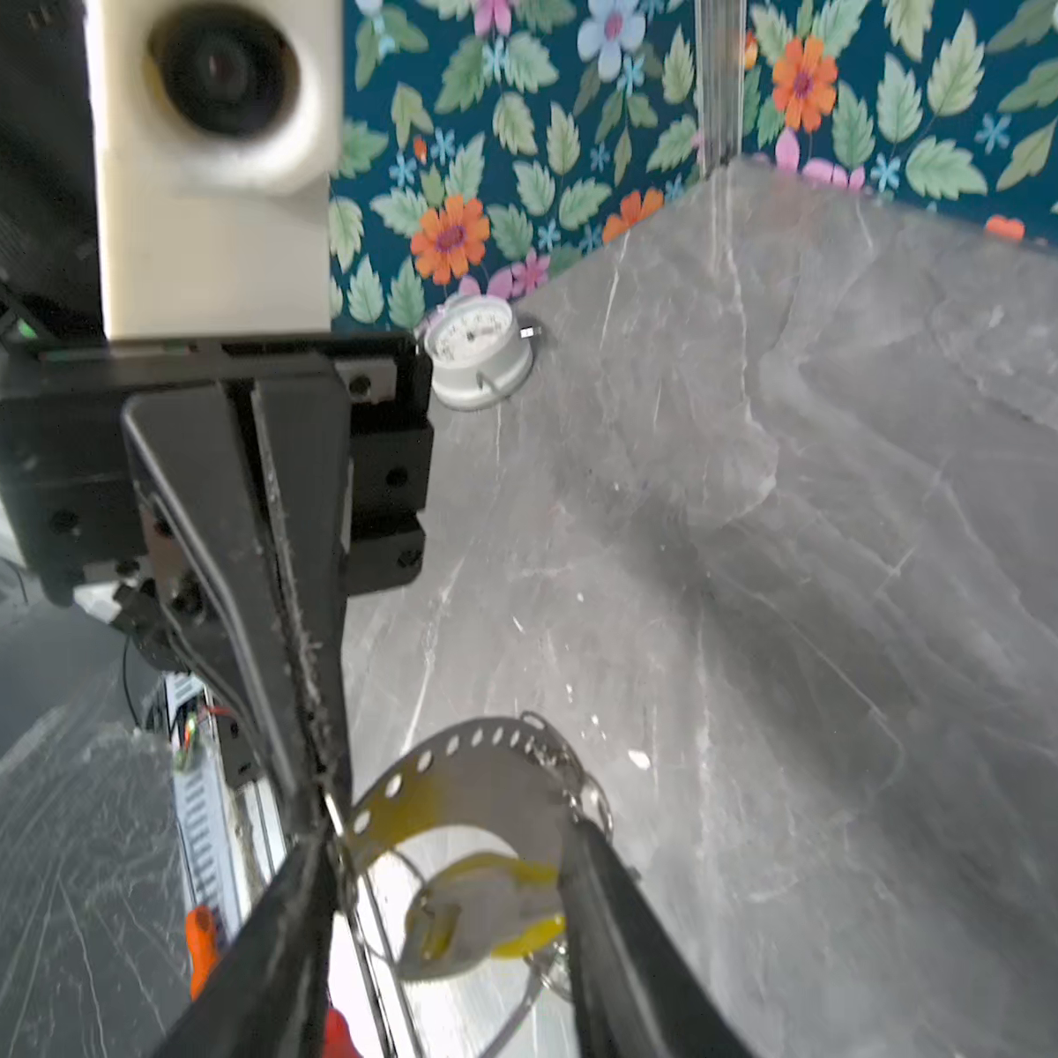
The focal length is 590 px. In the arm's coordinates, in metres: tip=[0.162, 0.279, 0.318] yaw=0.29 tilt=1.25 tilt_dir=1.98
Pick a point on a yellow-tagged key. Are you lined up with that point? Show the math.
Yellow-tagged key: at (468, 916)
Going straight down, the gripper lands at: (641, 1028)
Error right in the picture ≈ -0.009 m
Error up in the picture ≈ 0.000 m
Picture right, in the arm's axes = (cos(yaw), sin(yaw)) = (cos(0.29), sin(0.29)) = (0.958, 0.286)
Picture up, in the arm's axes = (-sin(yaw), cos(yaw)) = (-0.286, 0.958)
Move = error right × picture right + error up × picture up = -0.009 × (0.958, 0.286) + 0.000 × (-0.286, 0.958) = (-0.009, -0.003) m
Target = tip + move = (0.162, 0.279) + (-0.009, -0.003) = (0.153, 0.276) m
Length of the move = √((-0.009)² + (-0.003)²) = 0.009 m
Lined up (within 0.02 m)? 0.009 < 0.02, so yes
